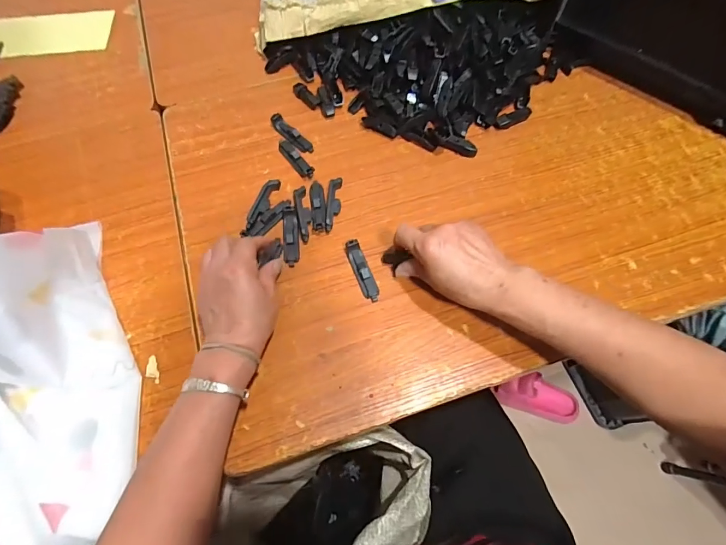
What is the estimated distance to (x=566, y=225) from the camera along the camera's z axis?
0.485 metres

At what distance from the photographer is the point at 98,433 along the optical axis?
15.03 inches

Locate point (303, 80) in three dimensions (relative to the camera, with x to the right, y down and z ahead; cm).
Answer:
(-8.9, -28.6, 58.9)

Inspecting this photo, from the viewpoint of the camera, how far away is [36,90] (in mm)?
581

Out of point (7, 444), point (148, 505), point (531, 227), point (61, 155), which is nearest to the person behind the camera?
point (148, 505)

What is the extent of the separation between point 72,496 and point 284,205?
353 millimetres

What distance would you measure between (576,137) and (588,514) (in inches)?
34.49

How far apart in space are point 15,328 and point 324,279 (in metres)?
0.283

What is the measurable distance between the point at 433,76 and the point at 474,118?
3.15 inches

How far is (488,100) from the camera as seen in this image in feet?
1.795

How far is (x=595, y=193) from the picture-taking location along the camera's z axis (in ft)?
1.654

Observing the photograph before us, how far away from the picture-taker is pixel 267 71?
59.8 cm

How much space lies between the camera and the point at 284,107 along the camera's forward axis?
1.870ft

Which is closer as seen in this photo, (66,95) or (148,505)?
(148,505)

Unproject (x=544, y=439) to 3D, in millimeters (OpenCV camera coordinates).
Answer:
(458, 423, 1002)

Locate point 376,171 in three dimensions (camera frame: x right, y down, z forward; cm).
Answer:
(1.7, -13.2, 51.7)

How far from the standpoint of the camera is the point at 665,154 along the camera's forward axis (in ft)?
1.725

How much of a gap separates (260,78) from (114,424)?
1.612 feet

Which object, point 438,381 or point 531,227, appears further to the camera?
point 531,227

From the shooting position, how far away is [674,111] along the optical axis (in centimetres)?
55.4

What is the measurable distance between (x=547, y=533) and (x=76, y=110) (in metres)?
0.816

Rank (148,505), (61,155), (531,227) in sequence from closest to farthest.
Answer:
(148,505), (531,227), (61,155)

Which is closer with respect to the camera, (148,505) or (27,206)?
(148,505)
